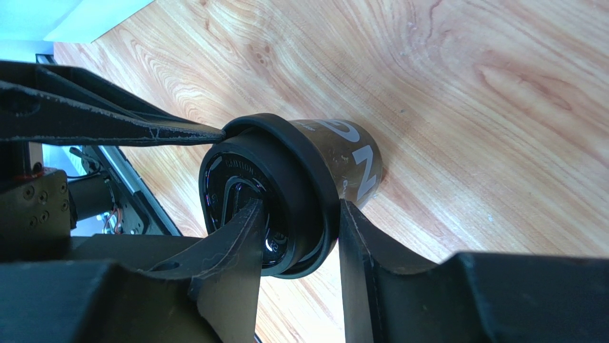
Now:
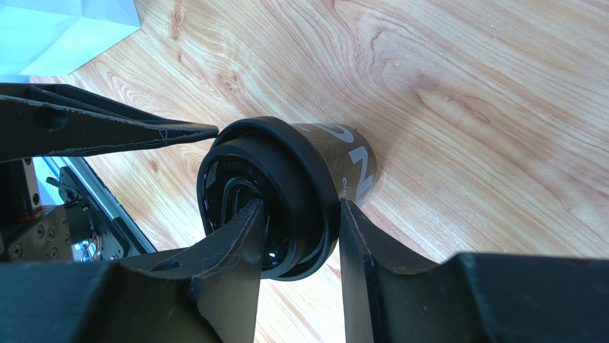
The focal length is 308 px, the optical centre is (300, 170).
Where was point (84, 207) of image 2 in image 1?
[106, 179]
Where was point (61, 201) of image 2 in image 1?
[83, 171]
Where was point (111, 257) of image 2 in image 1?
[131, 231]
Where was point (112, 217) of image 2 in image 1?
[133, 190]
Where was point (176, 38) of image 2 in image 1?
[204, 3]
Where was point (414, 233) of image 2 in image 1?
[460, 230]
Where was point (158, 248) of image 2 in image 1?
[178, 225]
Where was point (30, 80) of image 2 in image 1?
[54, 47]
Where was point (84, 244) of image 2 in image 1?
[106, 215]
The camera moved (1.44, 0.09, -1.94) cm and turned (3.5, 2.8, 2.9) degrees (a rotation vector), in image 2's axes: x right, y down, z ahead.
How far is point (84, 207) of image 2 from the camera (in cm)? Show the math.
Match in image 1: (106, 179)
Lens distortion: small
Without the rotation = (106, 179) rotated by (-3.5, -2.8, -2.9) degrees = (85, 209)
Shift in y = 209 − 207 = 2 px, too small to triangulate
Depth ≈ 48.3 cm
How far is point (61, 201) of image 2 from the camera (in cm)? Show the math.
Match in image 1: (83, 171)
Lens distortion: small
Without the rotation = (83, 171) rotated by (-3.5, -2.8, -2.9) degrees = (60, 202)
Shift in x = 60 − 61 = -1 px, too small to triangulate
Depth ≈ 55.4 cm
